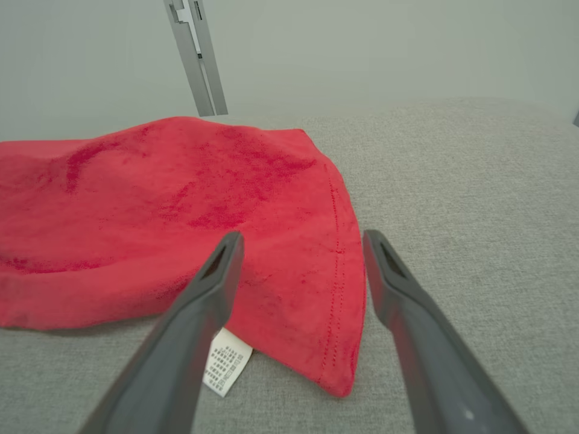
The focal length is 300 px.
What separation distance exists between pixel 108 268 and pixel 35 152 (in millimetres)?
132

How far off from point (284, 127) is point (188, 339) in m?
0.345

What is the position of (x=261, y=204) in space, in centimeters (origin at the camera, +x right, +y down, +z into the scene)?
(-2.2, -0.9, 23.4)

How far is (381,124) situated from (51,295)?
35.6cm

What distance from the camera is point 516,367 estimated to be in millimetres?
148

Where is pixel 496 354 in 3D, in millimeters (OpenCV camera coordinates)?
(109, 73, 154)

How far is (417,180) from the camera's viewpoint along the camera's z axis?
0.263 meters

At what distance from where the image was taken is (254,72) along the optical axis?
70.5 centimetres

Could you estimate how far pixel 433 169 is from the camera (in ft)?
0.900

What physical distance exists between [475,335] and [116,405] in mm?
176

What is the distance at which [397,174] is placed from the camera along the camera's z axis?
272 millimetres

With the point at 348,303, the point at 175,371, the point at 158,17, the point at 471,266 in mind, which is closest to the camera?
the point at 175,371

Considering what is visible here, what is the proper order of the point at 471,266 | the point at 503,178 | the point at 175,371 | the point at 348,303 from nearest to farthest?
the point at 175,371 → the point at 348,303 → the point at 471,266 → the point at 503,178

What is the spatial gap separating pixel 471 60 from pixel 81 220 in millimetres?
828

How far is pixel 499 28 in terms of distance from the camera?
63.5cm

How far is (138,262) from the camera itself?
0.652 feet

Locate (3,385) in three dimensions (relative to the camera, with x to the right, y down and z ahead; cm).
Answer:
(-17.0, 10.0, 16.8)

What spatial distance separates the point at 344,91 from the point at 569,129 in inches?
19.03

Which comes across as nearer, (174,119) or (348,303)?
(348,303)

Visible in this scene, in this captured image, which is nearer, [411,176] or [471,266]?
[471,266]

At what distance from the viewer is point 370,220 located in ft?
0.752

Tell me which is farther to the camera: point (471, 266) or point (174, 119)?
point (174, 119)

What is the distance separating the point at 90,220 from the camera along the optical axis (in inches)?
9.09
